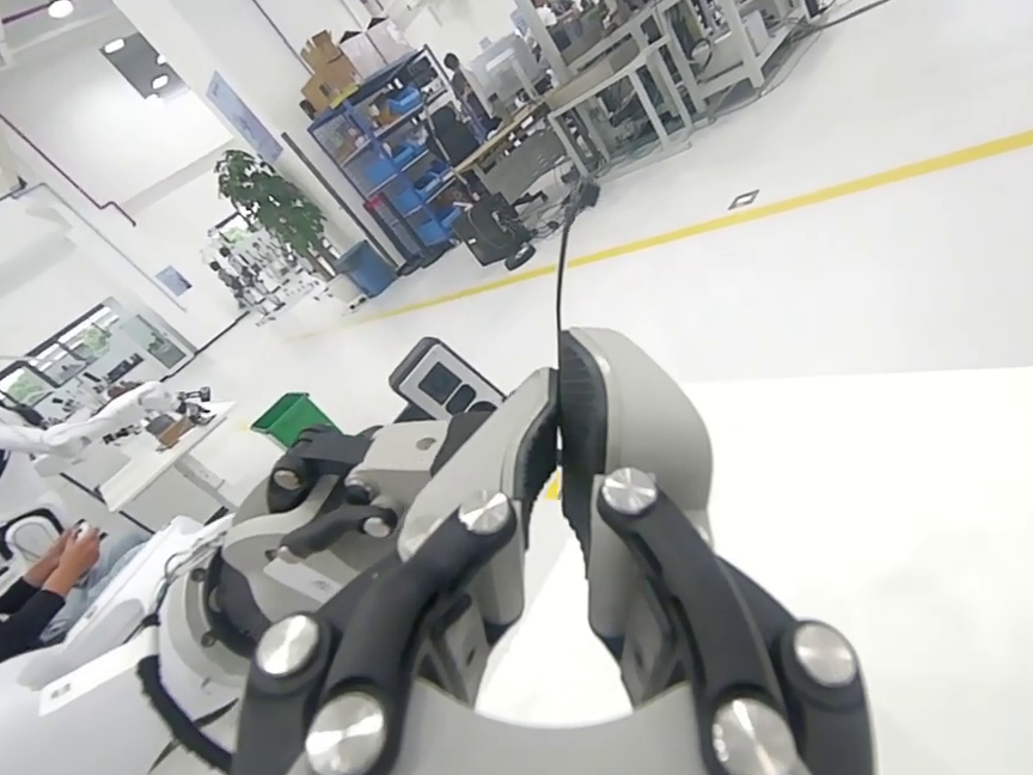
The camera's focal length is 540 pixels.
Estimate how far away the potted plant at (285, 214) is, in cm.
480.1
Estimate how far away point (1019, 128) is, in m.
1.758
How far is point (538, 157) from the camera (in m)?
4.154
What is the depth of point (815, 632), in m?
0.070
